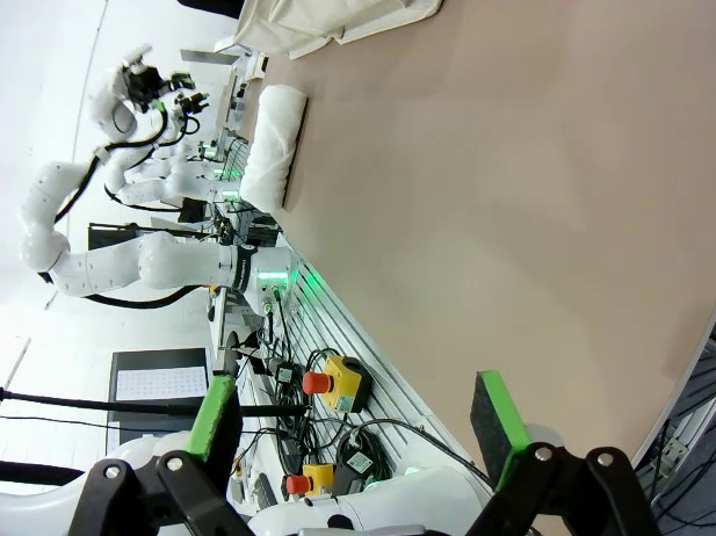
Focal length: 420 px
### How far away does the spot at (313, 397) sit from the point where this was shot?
89.6 cm.

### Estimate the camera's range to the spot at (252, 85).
239.1 cm.

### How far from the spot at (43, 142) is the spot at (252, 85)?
416.2 cm.

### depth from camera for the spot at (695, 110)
14.3 cm.

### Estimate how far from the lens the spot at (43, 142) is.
438.5 cm.

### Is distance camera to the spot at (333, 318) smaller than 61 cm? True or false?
False.

